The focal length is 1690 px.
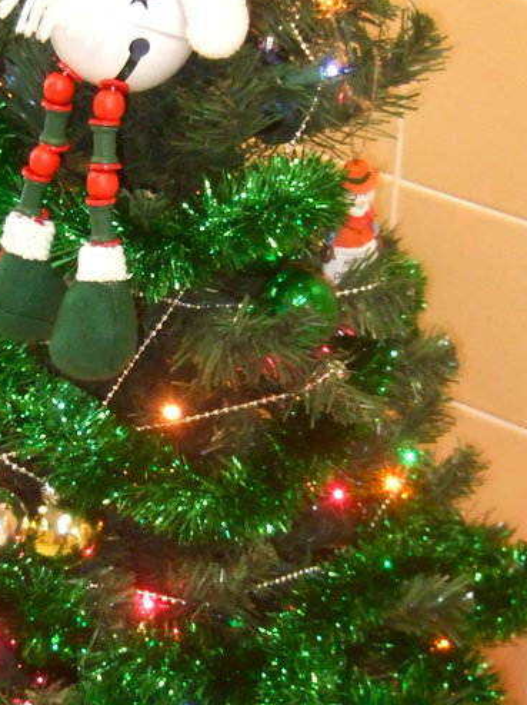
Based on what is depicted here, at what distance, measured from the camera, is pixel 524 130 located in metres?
1.58

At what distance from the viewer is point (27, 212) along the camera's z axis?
116cm

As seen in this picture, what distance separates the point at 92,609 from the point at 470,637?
0.34 meters

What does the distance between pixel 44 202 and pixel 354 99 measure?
0.23 m

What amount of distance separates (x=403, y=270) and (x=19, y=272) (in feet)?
0.96

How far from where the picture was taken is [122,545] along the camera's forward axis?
1.31 meters

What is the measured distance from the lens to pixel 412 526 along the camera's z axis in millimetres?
1375

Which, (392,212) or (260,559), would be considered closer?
(260,559)

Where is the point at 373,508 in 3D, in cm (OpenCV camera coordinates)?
(9, 13, 137)

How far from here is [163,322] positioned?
1241 mm

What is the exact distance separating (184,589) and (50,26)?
43cm

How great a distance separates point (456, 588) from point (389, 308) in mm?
228

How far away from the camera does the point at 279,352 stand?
1.15 m

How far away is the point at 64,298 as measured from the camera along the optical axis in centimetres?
116

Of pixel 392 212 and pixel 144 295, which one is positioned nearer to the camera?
pixel 144 295

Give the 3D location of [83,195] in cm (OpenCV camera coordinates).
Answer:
(-13, -11, 120)

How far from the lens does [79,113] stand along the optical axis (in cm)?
122

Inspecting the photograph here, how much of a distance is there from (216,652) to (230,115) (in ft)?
1.40

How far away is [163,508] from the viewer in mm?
1206

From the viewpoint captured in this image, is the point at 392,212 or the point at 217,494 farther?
the point at 392,212

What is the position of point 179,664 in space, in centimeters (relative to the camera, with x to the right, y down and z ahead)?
(-6, 24, 129)
